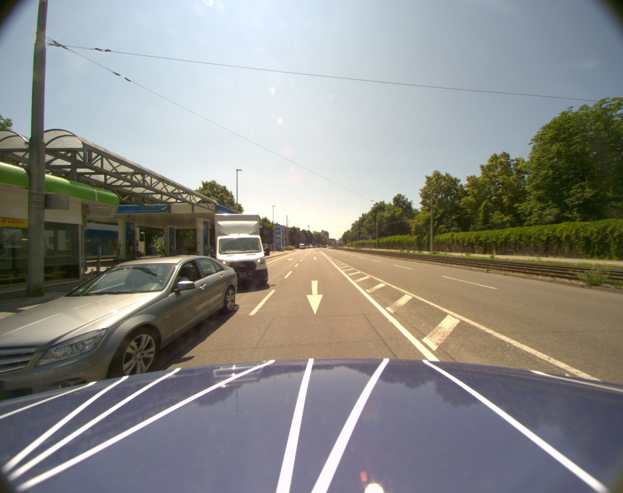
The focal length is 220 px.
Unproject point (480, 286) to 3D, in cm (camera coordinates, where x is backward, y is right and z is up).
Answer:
(-849, 649, -153)

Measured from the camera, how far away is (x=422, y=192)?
149ft

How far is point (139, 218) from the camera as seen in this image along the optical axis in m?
24.1

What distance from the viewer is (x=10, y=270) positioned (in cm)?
1097

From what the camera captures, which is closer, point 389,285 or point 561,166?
point 389,285

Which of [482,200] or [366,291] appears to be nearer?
[366,291]

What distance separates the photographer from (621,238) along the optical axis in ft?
50.2

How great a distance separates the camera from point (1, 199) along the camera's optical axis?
698 cm

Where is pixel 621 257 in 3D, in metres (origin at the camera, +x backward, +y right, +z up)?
(-15.36, 21.48, -0.77)

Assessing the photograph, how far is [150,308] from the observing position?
3.04 m

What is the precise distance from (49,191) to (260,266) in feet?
23.6

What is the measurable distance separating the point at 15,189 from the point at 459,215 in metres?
45.5

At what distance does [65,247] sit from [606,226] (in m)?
35.5

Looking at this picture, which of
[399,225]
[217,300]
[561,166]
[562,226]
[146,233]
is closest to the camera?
[217,300]

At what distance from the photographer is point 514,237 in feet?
76.2

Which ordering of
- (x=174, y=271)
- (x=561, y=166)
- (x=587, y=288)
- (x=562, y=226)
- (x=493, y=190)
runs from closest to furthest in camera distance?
(x=174, y=271), (x=587, y=288), (x=562, y=226), (x=561, y=166), (x=493, y=190)

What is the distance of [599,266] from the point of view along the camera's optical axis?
1292 cm

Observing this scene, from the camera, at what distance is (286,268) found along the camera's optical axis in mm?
16875

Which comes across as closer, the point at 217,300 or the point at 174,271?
the point at 174,271

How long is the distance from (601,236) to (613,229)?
2.79 feet

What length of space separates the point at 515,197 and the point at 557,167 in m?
10.2

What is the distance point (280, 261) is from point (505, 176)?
33936 mm

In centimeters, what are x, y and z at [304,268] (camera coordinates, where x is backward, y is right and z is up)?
(-1661, -51, -163)
